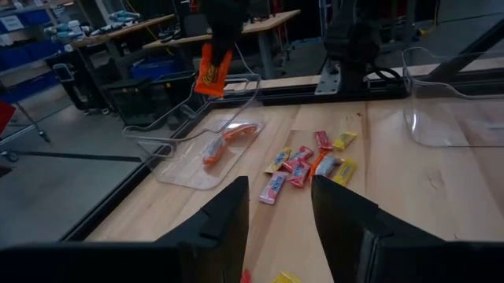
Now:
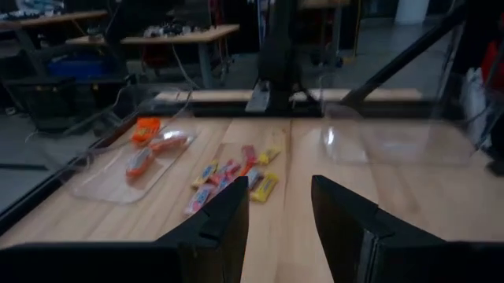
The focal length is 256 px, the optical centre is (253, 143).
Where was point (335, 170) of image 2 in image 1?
[426, 156]
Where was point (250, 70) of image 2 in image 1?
[311, 55]
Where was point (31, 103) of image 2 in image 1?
[120, 103]
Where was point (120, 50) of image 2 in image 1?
[188, 49]
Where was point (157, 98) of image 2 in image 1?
[226, 89]
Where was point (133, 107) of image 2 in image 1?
[204, 99]
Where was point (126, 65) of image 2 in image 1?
[192, 62]
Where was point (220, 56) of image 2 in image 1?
[280, 44]
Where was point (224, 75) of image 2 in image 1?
[285, 62]
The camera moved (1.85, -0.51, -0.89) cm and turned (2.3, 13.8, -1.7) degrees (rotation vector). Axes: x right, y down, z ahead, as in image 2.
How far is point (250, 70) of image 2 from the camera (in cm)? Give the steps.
Match in image 1: (311, 55)
Lens distortion: small
With the camera's turn undone = (311, 55) rotated by (-2.3, -13.8, 1.7) degrees = (250, 69)
Disparity in y = 69 − 70 = -1 px, too small to triangulate
Depth by eye ≈ 369.0 cm
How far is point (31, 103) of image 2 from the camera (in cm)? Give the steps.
Match in image 1: (120, 103)
Lens distortion: small
With the camera's turn undone = (120, 103) rotated by (-2.3, -13.8, 1.7) degrees = (31, 102)
Disparity in y = 102 − 103 = -1 px, too small to triangulate
Depth by eye ≈ 239.9 cm
